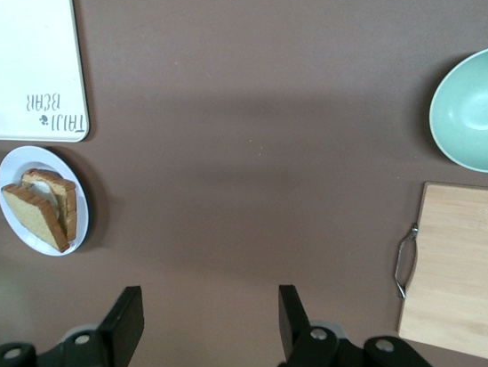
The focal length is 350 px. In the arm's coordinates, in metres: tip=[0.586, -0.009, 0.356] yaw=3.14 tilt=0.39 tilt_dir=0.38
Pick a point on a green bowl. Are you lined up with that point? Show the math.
Green bowl: at (476, 108)
Spot straight below the gripper: (313, 153)
Error right in the image ≈ 0.187 m
Error up in the image ≈ 0.066 m
Image right, in the arm's axes = (cos(yaw), sin(yaw)) = (cos(3.14), sin(3.14)) = (-1.000, 0.002)
Image up, in the arm's axes = (-sin(yaw), cos(yaw)) = (-0.002, -1.000)
Move = error right * image right + error up * image up = 0.187 * (-1.000, 0.002) + 0.066 * (-0.002, -1.000) = (-0.187, -0.066) m
Target = tip + move = (0.586, -0.009) + (-0.187, -0.066) = (0.399, -0.075) m
Distance to move = sqrt((-0.187)^2 + (-0.066)^2) = 0.198 m
Lined up (within 0.02 m)? 0.198 >= 0.02, so no
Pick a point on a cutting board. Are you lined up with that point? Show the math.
Cutting board: at (468, 260)
Spot straight below the gripper: (313, 153)
Error right in the image ≈ 0.206 m
Error up in the image ≈ -0.129 m
Image right, in the arm's axes = (cos(yaw), sin(yaw)) = (cos(3.14), sin(3.14)) = (-1.000, 0.002)
Image up, in the arm's axes = (-sin(yaw), cos(yaw)) = (-0.002, -1.000)
Move = error right * image right + error up * image up = 0.206 * (-1.000, 0.002) + (-0.129) * (-0.002, -1.000) = (-0.206, 0.129) m
Target = tip + move = (0.586, -0.009) + (-0.206, 0.129) = (0.380, 0.120) m
Distance to move = sqrt((-0.206)^2 + 0.129^2) = 0.243 m
Lined up (within 0.02 m)? 0.243 >= 0.02, so no
